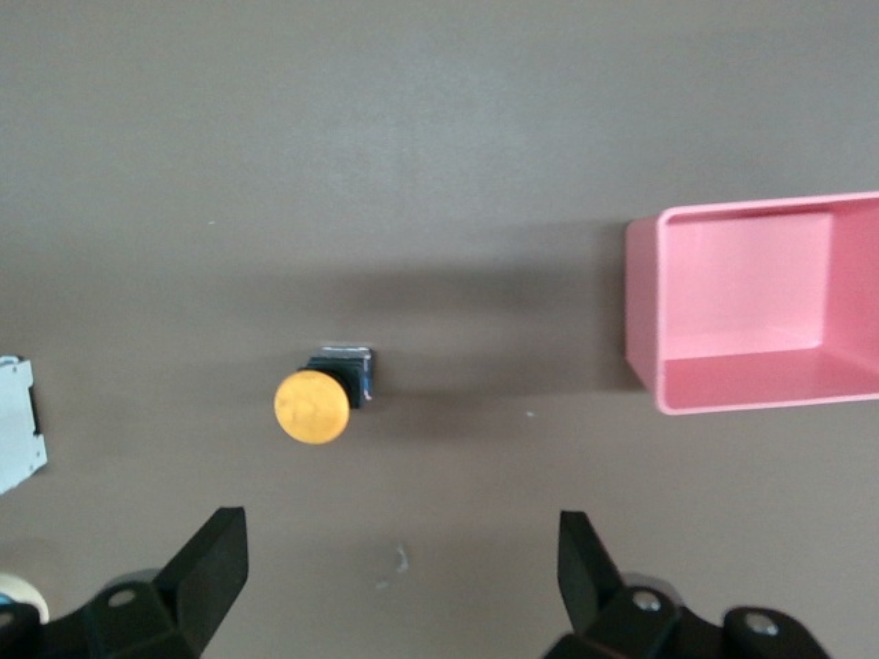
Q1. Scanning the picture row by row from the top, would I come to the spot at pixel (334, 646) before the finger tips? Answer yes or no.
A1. No.

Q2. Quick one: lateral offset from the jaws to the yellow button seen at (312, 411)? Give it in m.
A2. The horizontal offset in the image from the tool tip to the yellow button seen at (312, 411) is 0.054m left.

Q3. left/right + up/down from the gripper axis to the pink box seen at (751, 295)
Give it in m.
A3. The alignment correction needed for the pink box seen at (751, 295) in the tool frame is 0.211m right and 0.062m up.

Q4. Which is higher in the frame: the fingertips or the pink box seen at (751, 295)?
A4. In the frame, the pink box seen at (751, 295) appears higher than the fingertips.

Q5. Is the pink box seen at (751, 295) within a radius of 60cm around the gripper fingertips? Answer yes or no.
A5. yes

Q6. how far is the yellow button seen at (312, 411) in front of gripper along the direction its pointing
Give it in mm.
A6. Moving straight along its axis, the tool tip reaches the level of the yellow button seen at (312, 411) after 107mm.

